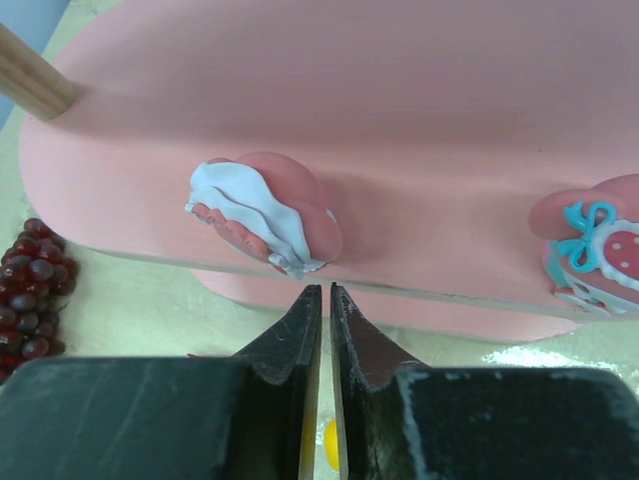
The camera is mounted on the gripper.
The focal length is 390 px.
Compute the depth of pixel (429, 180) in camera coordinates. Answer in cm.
17.0 centimetres
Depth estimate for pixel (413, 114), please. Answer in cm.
18.1 centimetres
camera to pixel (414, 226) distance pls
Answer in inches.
6.5 inches
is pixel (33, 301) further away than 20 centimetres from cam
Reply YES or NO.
YES
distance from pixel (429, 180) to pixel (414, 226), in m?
0.022 metres
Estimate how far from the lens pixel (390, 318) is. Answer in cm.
31.9 centimetres
